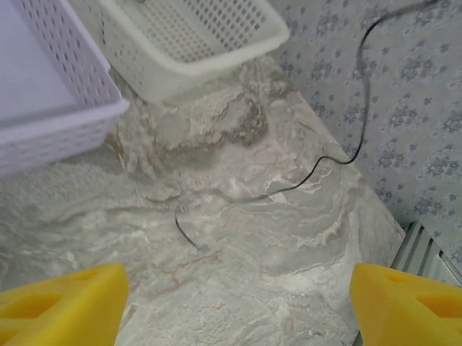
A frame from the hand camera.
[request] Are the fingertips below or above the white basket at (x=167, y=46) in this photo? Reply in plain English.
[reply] The fingertips appear below the white basket at (x=167, y=46) in the photo.
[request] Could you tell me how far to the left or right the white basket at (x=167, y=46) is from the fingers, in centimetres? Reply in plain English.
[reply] Lining my fingers up with the white basket at (x=167, y=46) takes a sideways move of 10.4 cm left.
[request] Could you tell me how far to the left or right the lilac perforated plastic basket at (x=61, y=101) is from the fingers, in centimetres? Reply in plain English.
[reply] Lining my fingers up with the lilac perforated plastic basket at (x=61, y=101) takes a sideways move of 18.6 cm left.
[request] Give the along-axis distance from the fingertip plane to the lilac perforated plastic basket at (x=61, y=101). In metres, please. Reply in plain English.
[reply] The approach-axis offset between the TCP and the lilac perforated plastic basket at (x=61, y=101) is 0.228 m.
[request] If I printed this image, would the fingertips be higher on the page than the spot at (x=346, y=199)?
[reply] No.
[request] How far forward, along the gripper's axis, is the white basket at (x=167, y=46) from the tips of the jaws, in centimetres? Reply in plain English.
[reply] The white basket at (x=167, y=46) lies ahead of the gripper tips, along the gripper axis, by 38.6 cm.
